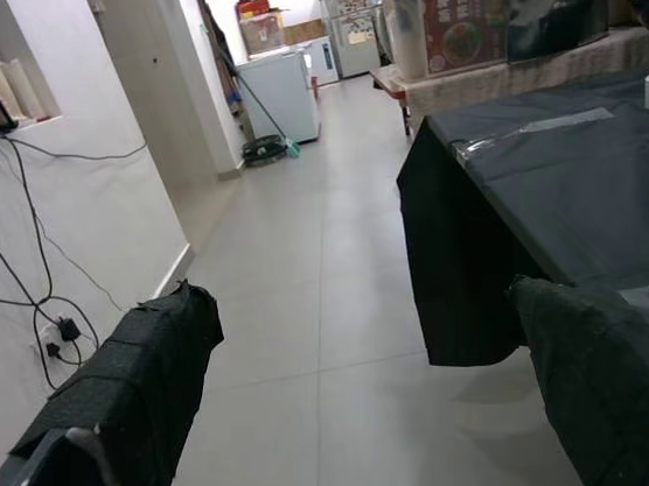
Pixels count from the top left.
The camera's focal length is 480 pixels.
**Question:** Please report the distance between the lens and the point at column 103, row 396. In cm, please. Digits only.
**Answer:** 6.5

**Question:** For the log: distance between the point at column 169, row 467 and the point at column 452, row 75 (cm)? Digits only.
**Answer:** 115.4

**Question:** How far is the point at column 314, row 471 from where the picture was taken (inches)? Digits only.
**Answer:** 40.0

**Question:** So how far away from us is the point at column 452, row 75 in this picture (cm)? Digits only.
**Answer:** 110.1

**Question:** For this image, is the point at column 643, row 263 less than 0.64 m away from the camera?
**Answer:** Yes

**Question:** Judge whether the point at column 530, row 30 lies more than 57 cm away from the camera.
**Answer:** Yes

